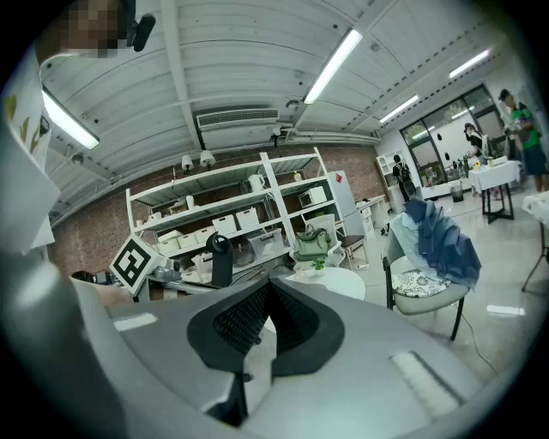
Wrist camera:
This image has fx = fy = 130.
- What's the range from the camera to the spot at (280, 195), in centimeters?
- about 174 cm
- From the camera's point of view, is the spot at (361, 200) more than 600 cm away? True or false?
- false
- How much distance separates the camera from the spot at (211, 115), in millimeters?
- about 1398 mm
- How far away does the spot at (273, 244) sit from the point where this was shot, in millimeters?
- about 1589 mm
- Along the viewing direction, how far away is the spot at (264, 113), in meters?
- about 1.70 m
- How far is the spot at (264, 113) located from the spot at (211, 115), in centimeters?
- about 80 cm
